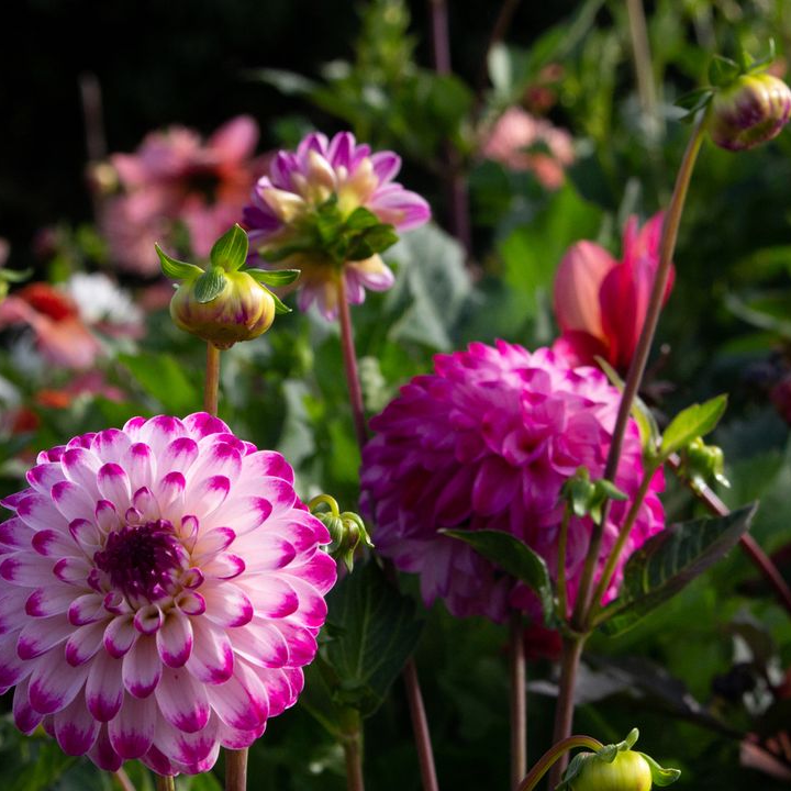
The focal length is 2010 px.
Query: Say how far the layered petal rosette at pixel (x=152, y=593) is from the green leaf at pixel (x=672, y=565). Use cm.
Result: About 15.3 centimetres
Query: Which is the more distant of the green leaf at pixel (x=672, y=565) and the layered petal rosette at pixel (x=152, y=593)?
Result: The green leaf
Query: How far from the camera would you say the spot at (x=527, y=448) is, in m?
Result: About 0.559 metres
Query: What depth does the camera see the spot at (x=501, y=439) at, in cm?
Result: About 55.4 centimetres
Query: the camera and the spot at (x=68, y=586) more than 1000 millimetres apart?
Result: No
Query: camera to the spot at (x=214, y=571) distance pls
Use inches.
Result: About 18.7 inches
